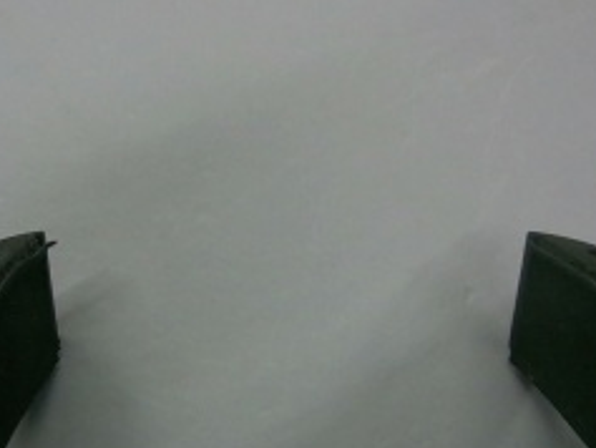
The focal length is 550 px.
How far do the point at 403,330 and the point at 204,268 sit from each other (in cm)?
4.0

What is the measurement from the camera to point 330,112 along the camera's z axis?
129 mm

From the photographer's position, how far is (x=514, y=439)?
10.0 cm

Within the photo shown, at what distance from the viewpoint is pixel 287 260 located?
110 mm

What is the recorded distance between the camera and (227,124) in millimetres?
124

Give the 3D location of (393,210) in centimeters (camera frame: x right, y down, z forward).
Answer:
(2.0, -0.3, 11.9)

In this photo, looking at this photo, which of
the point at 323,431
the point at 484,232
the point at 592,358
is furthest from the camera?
the point at 484,232

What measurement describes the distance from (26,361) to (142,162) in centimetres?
5.3

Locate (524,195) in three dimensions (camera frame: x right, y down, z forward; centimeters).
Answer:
(4.9, -0.6, 12.6)

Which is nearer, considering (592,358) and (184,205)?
(592,358)

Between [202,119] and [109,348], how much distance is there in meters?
0.055

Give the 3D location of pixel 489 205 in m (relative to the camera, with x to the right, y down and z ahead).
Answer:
(0.041, -0.004, 0.123)

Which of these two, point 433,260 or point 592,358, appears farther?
point 433,260

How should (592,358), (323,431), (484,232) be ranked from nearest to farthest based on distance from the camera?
(592,358)
(323,431)
(484,232)

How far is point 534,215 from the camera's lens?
0.124 metres

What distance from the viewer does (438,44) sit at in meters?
0.145

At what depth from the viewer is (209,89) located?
5.03 inches

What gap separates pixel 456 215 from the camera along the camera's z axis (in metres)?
0.120

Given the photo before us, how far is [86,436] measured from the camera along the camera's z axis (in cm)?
8.9

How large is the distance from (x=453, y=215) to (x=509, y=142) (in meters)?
0.026

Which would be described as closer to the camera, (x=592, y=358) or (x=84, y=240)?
(x=592, y=358)

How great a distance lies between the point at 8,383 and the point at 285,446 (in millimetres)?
46
